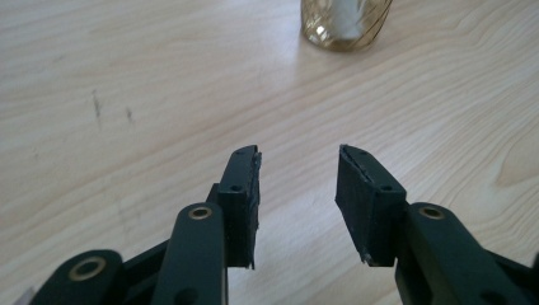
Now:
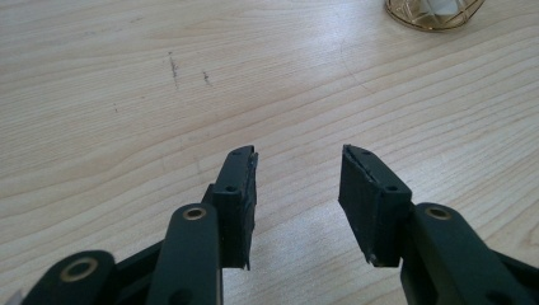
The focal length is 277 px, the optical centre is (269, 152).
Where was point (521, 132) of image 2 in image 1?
[416, 143]
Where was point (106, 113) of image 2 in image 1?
[25, 160]
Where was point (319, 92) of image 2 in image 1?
[238, 120]
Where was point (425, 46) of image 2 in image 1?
[336, 67]
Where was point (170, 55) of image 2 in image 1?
[94, 93]
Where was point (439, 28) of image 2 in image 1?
[348, 49]
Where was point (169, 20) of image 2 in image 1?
[94, 58]
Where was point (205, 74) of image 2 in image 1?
[128, 111]
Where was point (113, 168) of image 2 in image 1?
[32, 217]
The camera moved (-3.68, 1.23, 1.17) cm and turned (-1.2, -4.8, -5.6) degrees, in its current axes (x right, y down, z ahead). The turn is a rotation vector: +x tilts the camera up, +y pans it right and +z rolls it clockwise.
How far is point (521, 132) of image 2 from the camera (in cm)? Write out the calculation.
Same point in image 1: (416, 143)
Lens distortion: small
Without the rotation = (416, 143) rotated by (1.2, 4.8, 5.6) degrees = (448, 153)
Shift in x = 448 - 521 = -73 px
Pixels from centre = 448 - 269 = 179 px
Depth = (focal length · move right - pixels from centre · move ahead) / shift = (277 · (-3.68) - 179 · 1.17) / (-73) = (-1019.36 - 209.43) / (-73) = -1228.79 / (-73) = 16.8 cm
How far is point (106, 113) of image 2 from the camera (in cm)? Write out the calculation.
Same point in image 1: (25, 160)
Lens distortion: small
Without the rotation = (25, 160) rotated by (1.2, 4.8, 5.6) degrees = (64, 133)
Shift in x = 64 - 106 = -42 px
Pixels from centre = 64 - 269 = -205 px
Depth = (focal length · move right - pixels from centre · move ahead) / shift = (277 · (-3.68) - (-205) · 1.17) / (-42) = (-1019.36 - (-239.85)) / (-42) = -779.51 / (-42) = 18.6 cm
